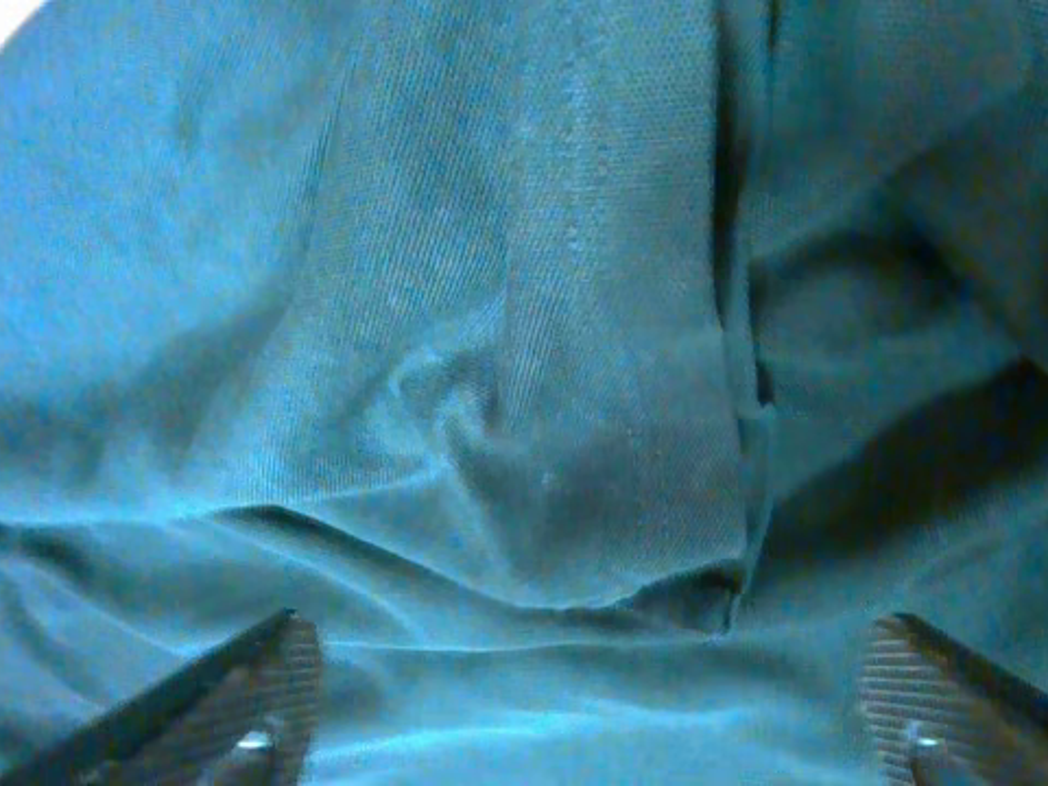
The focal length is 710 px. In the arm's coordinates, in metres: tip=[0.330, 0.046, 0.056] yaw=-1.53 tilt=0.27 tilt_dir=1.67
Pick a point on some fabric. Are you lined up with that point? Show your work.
Fabric: at (769, 243)
Going straight down, the gripper lands at: (656, 473)
Offset right in the image ≈ 0.016 m
Offset up in the image ≈ 0.041 m
Image right, in the arm's axes = (cos(yaw), sin(yaw)) = (cos(-1.53), sin(-1.53)) = (0.041, -0.999)
Image up, in the arm's axes = (-sin(yaw), cos(yaw)) = (0.999, 0.041)
Move = offset right × image right + offset up × image up = 0.016 × (0.041, -0.999) + 0.041 × (0.999, 0.041) = (0.042, -0.014) m
Goal = tip + move = (0.330, 0.046) + (0.042, -0.014) = (0.372, 0.032) m
Length of the move = √(0.042² + (-0.014)²) = 0.044 m
Lined up (within 0.02 m)? 0.044 ≥ 0.02, so no
